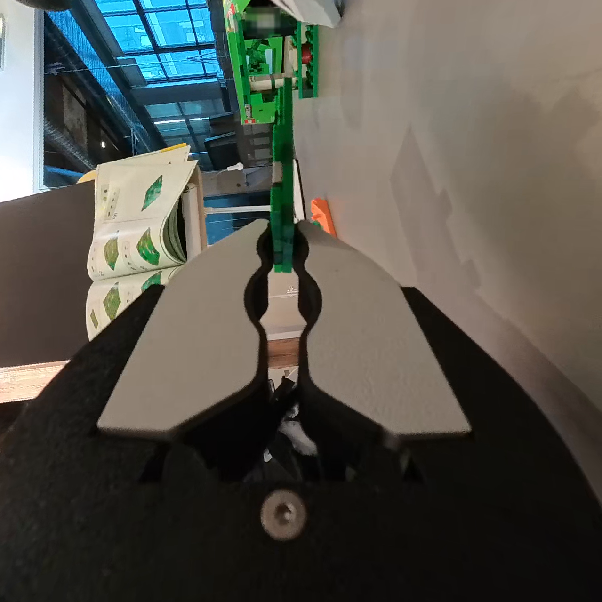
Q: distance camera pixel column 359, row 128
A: approx. 205 mm
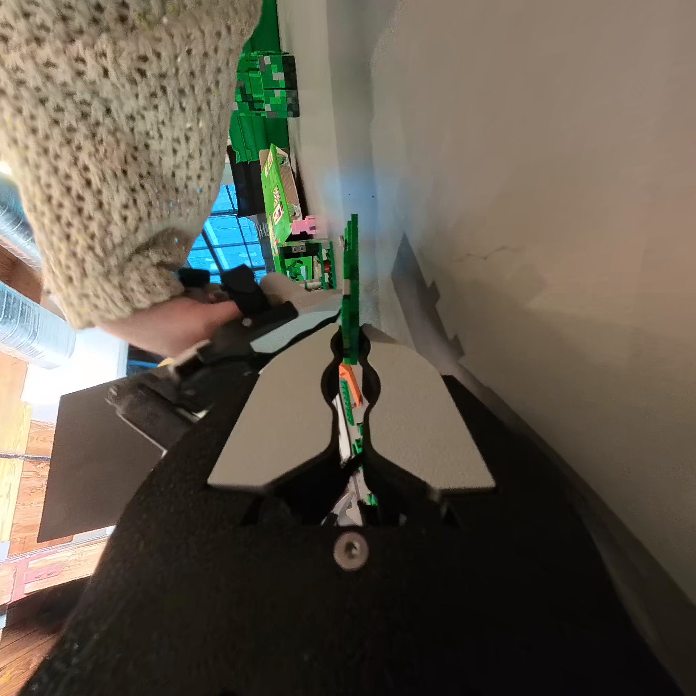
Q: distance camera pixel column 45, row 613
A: approx. 2672 mm
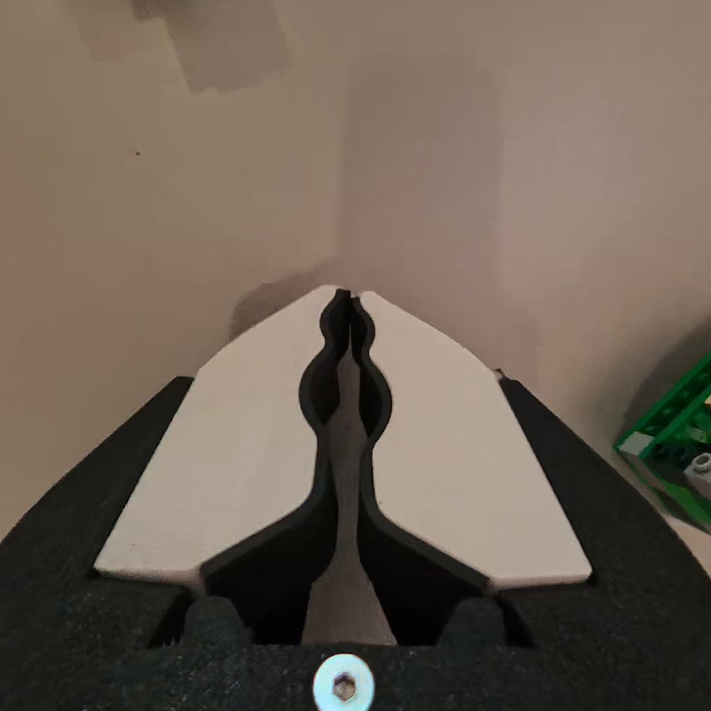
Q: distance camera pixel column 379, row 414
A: approx. 98 mm
